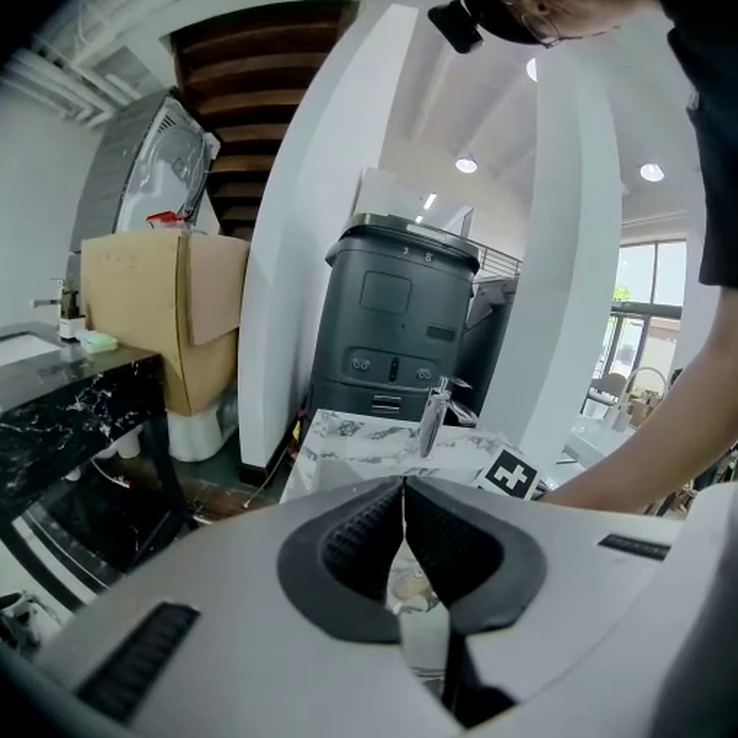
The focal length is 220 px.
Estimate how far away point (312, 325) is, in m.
1.141
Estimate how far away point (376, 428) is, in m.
0.445
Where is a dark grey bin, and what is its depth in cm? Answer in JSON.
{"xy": [393, 337], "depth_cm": 73.2}
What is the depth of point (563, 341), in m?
0.493
